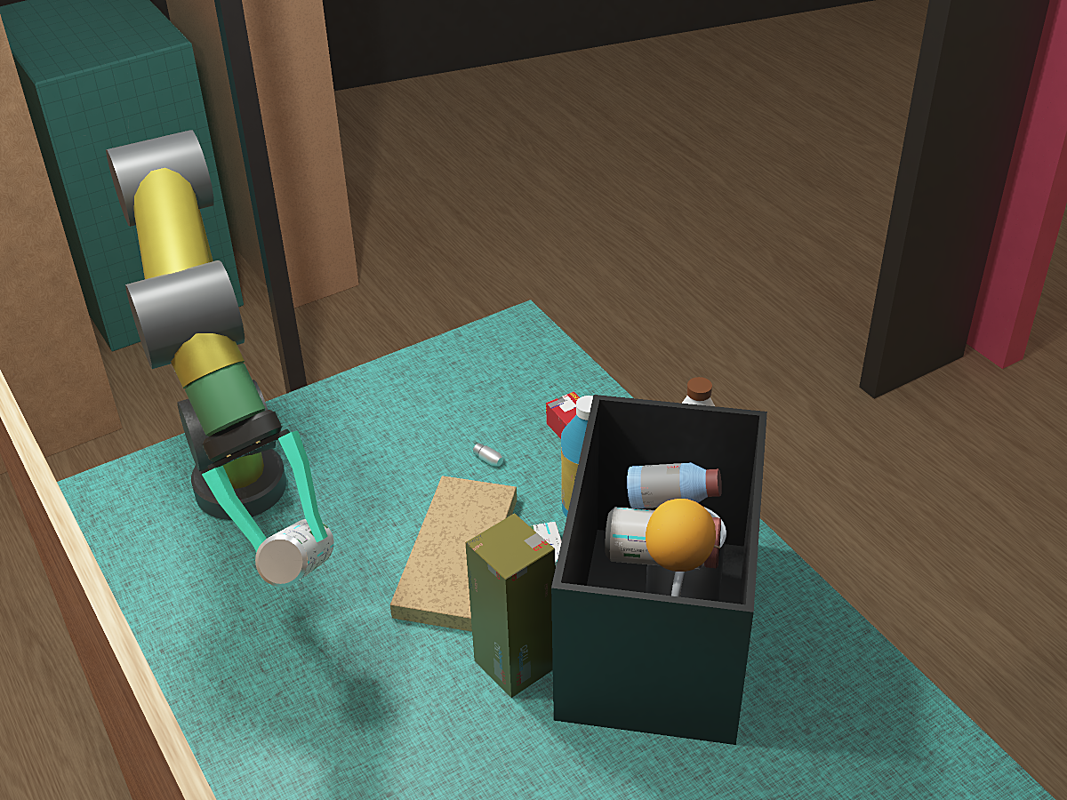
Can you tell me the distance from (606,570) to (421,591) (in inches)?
9.00

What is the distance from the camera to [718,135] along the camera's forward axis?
414.4 centimetres

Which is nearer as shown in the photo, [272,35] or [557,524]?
[557,524]

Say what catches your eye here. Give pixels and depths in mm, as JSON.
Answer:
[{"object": "bottle", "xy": [670, 484], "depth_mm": 1472}, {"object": "plug", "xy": [488, 454], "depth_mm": 1785}]

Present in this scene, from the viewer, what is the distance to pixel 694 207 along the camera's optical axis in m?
3.839

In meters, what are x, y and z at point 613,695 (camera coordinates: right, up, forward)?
(0.086, -0.316, 1.436)

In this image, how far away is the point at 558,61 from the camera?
14.882 feet

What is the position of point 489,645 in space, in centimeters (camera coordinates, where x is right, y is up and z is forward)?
(-4.9, -27.3, 149.1)

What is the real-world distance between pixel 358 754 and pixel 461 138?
116.46 inches

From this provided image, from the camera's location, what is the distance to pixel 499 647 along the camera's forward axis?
4.824ft

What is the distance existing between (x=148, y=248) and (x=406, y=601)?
50.0 cm

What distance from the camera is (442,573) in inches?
63.65

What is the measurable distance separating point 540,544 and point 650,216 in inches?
98.81

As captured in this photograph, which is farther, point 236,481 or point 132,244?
point 132,244

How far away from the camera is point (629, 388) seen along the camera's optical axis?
10.631 feet

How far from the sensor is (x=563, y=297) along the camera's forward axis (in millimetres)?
3526

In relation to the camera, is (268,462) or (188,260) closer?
(188,260)

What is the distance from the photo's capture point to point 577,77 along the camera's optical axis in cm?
444.7
